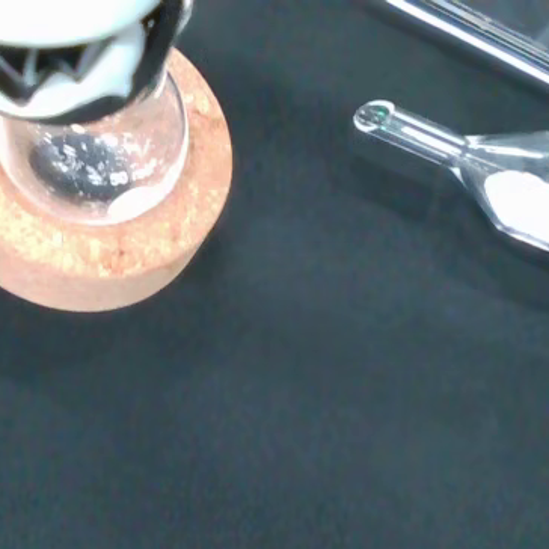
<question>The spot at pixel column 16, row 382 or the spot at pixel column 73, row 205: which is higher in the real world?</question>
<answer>the spot at pixel column 73, row 205</answer>
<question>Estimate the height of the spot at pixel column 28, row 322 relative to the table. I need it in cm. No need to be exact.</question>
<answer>about 0 cm</answer>
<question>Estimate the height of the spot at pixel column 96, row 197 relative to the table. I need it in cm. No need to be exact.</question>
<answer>about 3 cm</answer>
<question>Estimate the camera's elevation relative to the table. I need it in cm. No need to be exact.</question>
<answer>about 25 cm</answer>
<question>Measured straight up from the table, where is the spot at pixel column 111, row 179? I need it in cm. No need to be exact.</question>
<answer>about 3 cm</answer>
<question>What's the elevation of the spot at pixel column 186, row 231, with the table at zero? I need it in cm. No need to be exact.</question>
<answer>about 3 cm</answer>
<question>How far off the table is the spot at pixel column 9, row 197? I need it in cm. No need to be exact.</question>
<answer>about 3 cm</answer>
